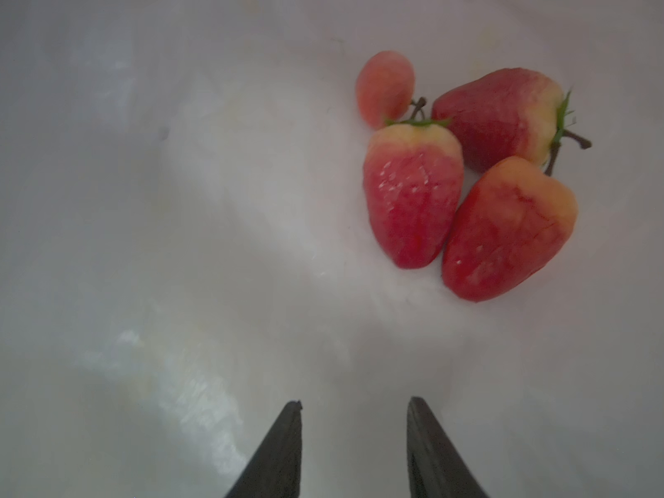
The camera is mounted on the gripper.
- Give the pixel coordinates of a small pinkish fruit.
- (384, 86)
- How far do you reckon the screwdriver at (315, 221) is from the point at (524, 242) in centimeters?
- I can't tell, because I don't see any screwdriver.
